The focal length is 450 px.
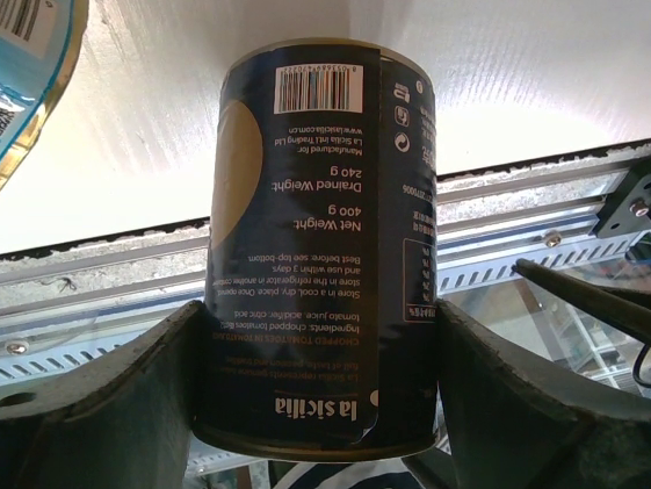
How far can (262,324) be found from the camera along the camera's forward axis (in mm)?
108

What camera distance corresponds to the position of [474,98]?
7.93 inches

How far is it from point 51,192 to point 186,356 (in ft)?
0.394

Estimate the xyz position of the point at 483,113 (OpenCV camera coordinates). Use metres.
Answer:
(0.073, -0.061, 0.210)

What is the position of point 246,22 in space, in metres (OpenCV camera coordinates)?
(-0.027, -0.075, 0.153)

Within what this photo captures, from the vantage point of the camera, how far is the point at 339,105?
0.118 meters

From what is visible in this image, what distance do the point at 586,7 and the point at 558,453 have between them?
179 mm

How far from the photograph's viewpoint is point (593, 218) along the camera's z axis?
0.304 metres

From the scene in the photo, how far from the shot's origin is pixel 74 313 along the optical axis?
262 mm

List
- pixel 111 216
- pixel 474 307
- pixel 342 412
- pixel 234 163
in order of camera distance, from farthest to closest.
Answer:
1. pixel 474 307
2. pixel 111 216
3. pixel 234 163
4. pixel 342 412

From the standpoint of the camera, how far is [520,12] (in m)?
0.172

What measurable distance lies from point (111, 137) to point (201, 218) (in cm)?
6.1

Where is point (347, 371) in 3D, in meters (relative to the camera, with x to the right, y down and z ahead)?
(0.005, 0.029, 0.104)

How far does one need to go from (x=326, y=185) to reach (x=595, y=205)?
10.07 inches

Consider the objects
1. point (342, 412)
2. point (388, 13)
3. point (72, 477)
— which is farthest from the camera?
point (388, 13)

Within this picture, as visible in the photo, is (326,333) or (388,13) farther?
(388,13)

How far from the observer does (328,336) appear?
105mm

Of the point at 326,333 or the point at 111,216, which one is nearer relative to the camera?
the point at 326,333

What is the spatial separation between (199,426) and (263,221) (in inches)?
2.20

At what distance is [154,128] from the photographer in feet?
0.583

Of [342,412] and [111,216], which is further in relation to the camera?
[111,216]

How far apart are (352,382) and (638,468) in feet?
0.196

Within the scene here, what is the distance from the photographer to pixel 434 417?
120 millimetres
